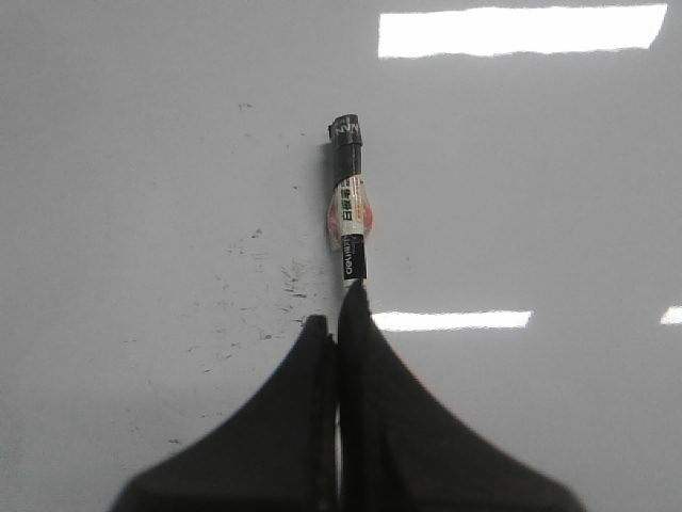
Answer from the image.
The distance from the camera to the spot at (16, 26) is 37 centimetres.
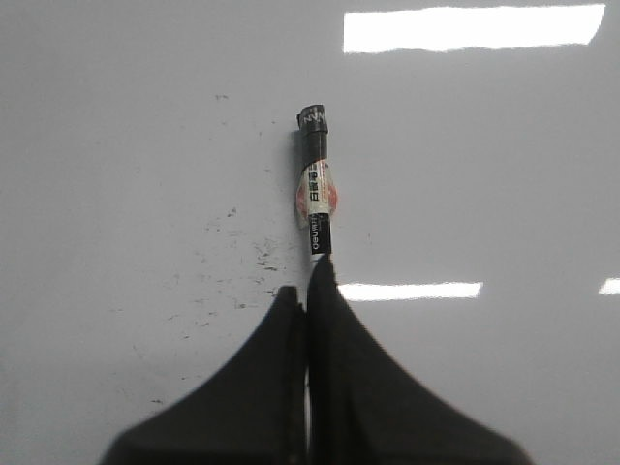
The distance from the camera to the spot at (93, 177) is 35 centimetres.
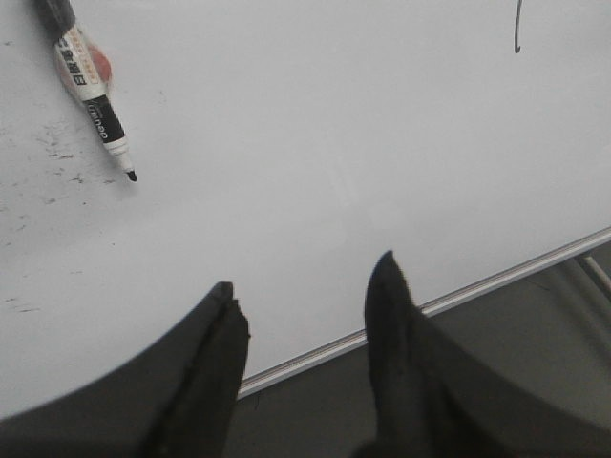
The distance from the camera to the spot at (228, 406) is 10 centimetres.
